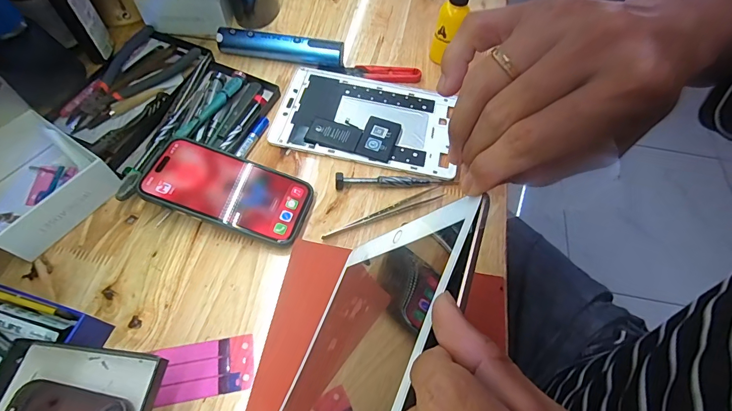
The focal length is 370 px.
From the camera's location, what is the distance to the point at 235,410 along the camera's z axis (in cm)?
28.7

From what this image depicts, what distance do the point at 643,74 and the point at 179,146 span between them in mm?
362

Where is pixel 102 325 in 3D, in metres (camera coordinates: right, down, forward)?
(-0.215, 0.098, 0.306)

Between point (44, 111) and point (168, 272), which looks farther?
point (44, 111)

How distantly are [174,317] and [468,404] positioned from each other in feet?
0.942

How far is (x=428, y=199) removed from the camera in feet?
1.257

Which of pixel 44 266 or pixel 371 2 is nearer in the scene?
pixel 44 266

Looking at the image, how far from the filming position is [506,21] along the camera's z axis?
17.9cm

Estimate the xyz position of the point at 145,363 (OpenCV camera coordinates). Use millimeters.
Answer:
(-150, 107, 254)

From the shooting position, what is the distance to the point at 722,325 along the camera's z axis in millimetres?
229

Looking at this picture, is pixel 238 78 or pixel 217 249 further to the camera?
pixel 238 78

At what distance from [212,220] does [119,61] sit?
265 mm

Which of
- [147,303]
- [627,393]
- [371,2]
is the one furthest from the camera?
[371,2]

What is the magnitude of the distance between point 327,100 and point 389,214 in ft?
0.530

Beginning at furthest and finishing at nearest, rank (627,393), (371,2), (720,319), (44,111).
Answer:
1. (371,2)
2. (44,111)
3. (627,393)
4. (720,319)

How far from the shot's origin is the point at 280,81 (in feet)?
1.499

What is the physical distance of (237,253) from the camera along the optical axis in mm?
348

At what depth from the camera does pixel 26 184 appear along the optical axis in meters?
0.363

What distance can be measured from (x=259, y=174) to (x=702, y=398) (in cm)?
36.9

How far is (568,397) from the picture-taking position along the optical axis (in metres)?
0.359

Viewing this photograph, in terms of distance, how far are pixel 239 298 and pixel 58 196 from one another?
0.592ft

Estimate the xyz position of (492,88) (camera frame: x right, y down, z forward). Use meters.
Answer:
(0.061, -0.057, 0.181)

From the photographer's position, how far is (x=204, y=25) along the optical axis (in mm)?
470
